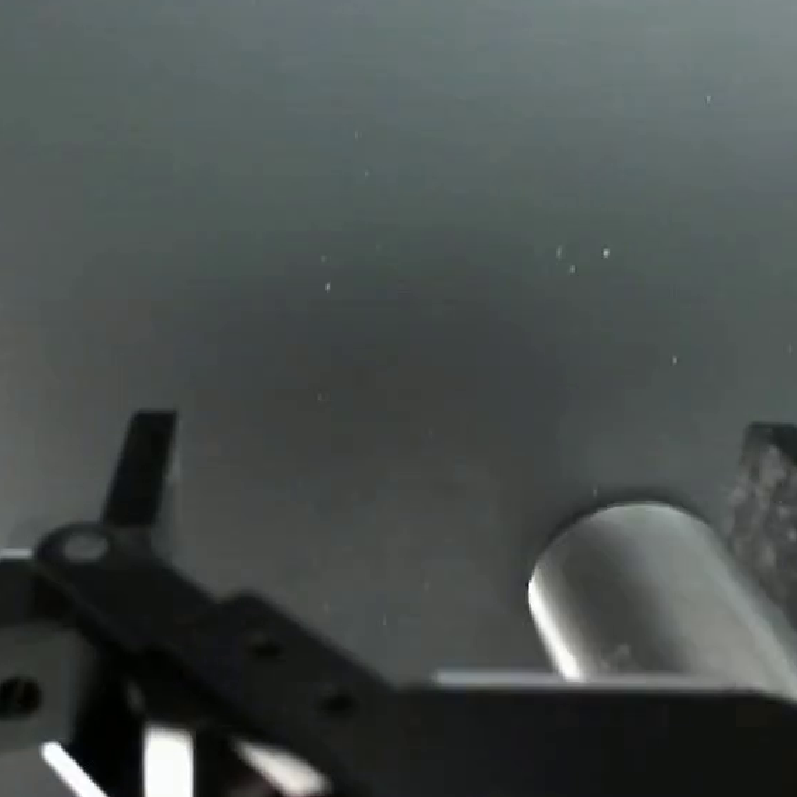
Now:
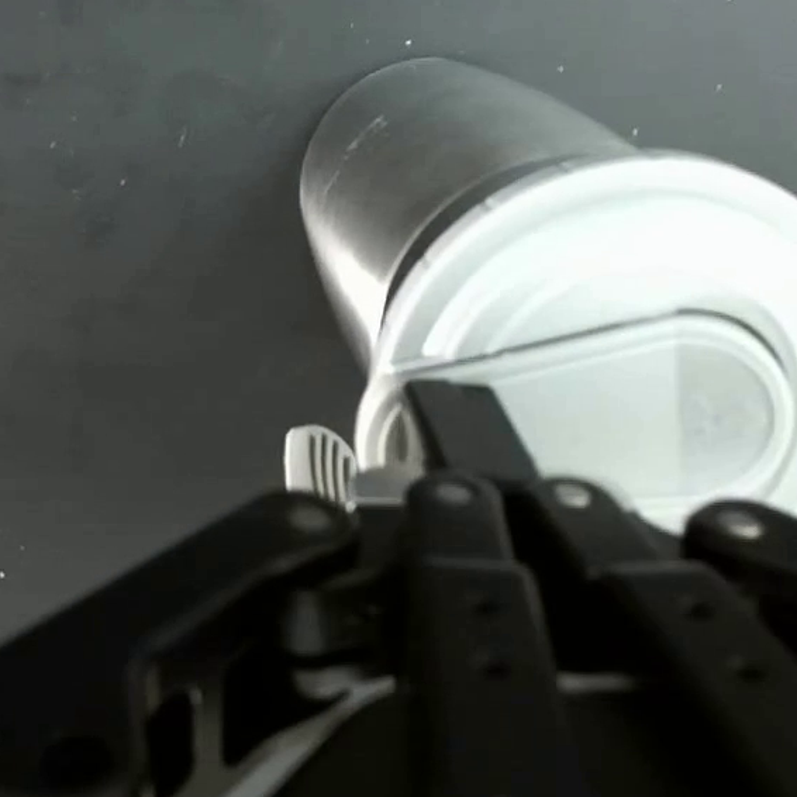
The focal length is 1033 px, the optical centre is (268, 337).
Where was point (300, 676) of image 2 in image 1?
on the gripper
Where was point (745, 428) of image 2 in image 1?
out of view
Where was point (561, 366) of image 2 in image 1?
out of view
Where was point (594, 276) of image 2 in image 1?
out of view
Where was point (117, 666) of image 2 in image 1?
on the gripper
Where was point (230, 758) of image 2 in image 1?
on the gripper
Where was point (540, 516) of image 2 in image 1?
on the gripper
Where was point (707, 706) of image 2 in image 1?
on the gripper
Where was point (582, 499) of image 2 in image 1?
on the gripper
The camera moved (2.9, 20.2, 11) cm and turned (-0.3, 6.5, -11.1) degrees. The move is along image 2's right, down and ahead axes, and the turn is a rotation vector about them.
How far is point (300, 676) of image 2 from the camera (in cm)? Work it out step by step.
Match in image 1: it moves with the camera, so can't triangulate
Depth: about 12.3 cm
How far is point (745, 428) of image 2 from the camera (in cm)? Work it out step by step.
Match in image 1: out of view, so can't triangulate
Depth: about 17.4 cm
